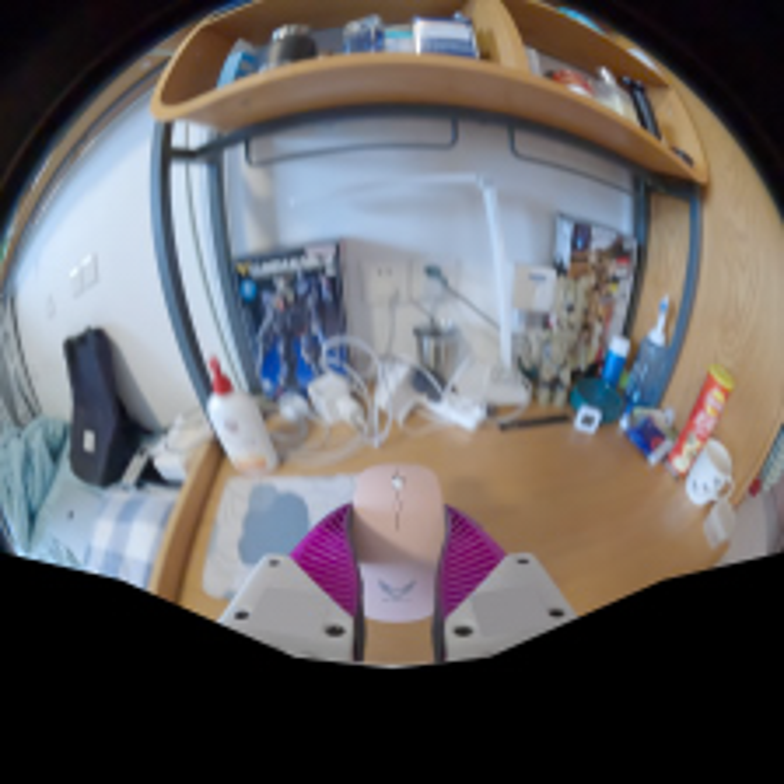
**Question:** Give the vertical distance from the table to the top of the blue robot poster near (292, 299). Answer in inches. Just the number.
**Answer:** 11.6

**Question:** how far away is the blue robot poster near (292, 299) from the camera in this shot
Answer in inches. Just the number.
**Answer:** 19.6

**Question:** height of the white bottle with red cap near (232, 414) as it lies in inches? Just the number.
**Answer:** 6.2

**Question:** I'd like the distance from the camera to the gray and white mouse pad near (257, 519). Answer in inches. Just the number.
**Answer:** 15.3

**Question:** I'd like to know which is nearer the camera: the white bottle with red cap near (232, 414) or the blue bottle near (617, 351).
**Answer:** white bottle with red cap

